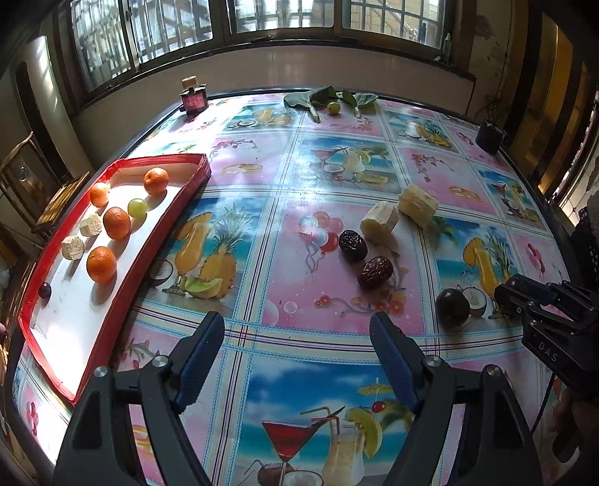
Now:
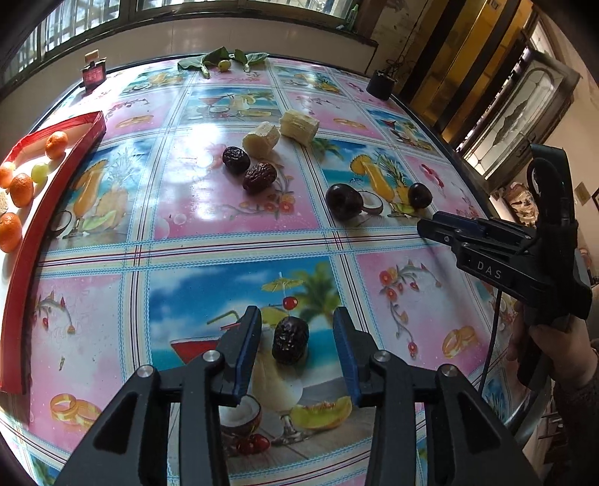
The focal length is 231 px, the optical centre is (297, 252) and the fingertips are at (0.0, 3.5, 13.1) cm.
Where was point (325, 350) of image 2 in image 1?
[394, 449]
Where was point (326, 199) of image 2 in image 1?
[436, 302]
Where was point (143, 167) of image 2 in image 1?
[253, 233]
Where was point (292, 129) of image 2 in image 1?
[411, 209]
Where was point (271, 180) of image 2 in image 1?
[387, 278]
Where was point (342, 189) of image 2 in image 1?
[454, 297]
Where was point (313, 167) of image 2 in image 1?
[428, 256]
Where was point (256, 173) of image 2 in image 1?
[373, 271]
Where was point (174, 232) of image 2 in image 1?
[283, 321]
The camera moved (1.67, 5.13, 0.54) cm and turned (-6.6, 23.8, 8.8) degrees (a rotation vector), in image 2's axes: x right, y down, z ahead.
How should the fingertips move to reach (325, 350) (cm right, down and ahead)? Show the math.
Same point in image 1: (394, 449)
Lens distortion: too large to triangulate
Depth by eye ≈ 13.1 cm
Right of the camera ≈ 1.8 cm
Down from the camera ≈ 6.0 cm
Offset = (right, down, depth) - fingertips = (1.8, 6.0, 13.1) - (0.0, 3.5, 13.1) = (1.8, 2.5, 0.0) cm
If I closed now, would that point be between the fingertips? no
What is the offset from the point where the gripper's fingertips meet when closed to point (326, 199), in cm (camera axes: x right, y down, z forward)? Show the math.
Same point in image 1: (436, 302)
Lens distortion: too large to triangulate
Depth by eye ≈ 18.2 cm
Right of the camera ≈ 2.4 cm
Down from the camera ≈ -4.3 cm
Offset = (right, down, depth) - fingertips = (2.4, -4.3, 18.2) - (0.0, 3.5, 13.1) = (2.4, -7.8, 5.1) cm
If I closed now, would that point be between the fingertips? no
